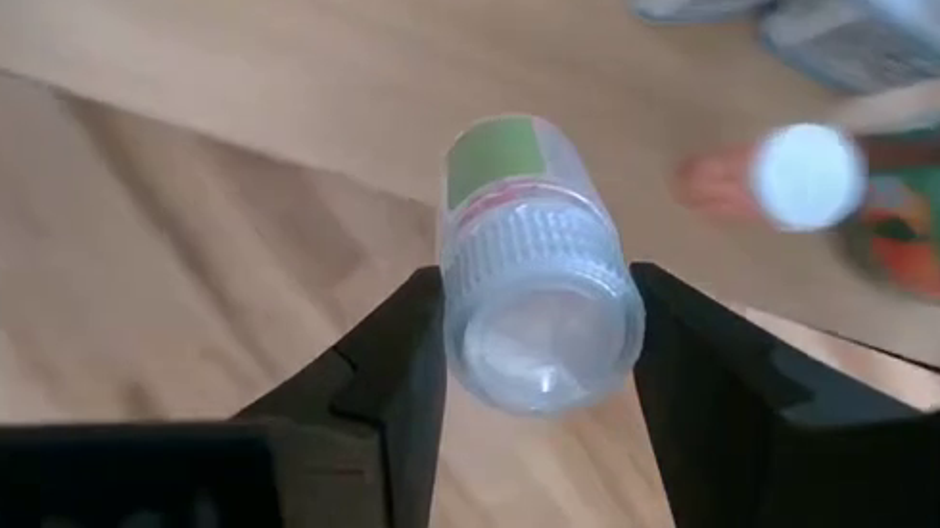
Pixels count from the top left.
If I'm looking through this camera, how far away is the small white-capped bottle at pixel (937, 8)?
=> Around 0.156 m.
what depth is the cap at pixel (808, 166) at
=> Approximately 0.156 m.
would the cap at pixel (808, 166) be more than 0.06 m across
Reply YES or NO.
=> NO
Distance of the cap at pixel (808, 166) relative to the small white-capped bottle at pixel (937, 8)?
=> Roughly 0.051 m.
